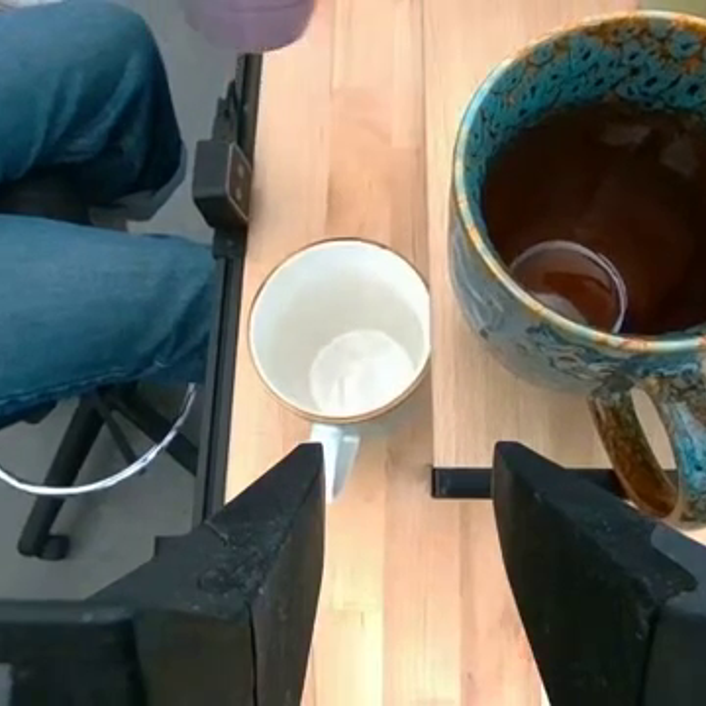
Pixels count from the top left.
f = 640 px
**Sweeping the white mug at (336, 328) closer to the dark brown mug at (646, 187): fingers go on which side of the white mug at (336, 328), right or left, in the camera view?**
left

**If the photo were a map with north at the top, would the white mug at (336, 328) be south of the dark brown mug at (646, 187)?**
yes

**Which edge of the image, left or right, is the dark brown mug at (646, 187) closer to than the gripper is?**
right

